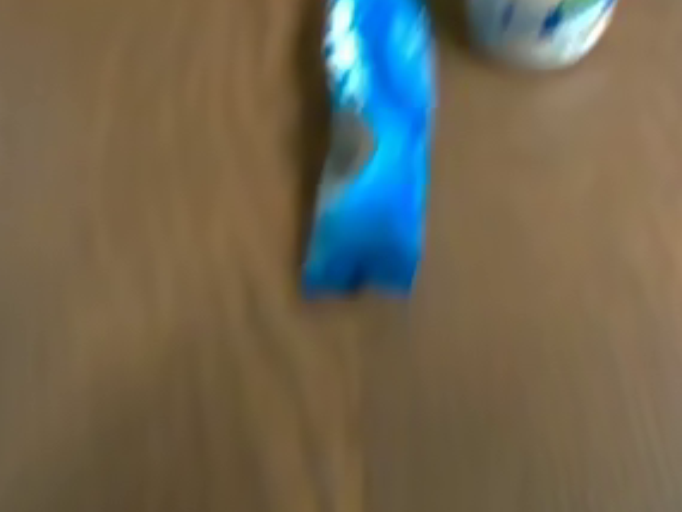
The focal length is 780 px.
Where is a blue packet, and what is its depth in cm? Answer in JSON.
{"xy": [381, 77], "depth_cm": 33.5}
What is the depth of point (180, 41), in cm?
41.5
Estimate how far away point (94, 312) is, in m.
0.357
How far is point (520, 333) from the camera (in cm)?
32.3
